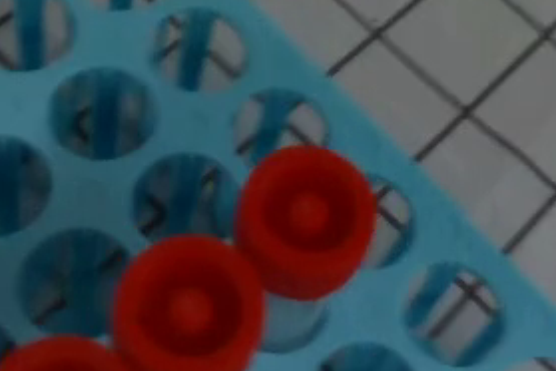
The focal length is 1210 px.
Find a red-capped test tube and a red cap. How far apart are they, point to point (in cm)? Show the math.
Red-capped test tube: at (190, 296), depth ≈ 23.0 cm
Red cap: at (305, 206), depth ≈ 24.8 cm
Offset in the image plane ≈ 2.4 cm
Depth offset = 24.8 - 23.0 = 1.8 cm
Straight-line distance = √(offset in the image plane² + depth offset²) = √(2.4² + 1.8²) = 3.0 cm
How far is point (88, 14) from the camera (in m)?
0.319
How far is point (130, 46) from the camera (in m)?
0.315
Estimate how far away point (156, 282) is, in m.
0.230
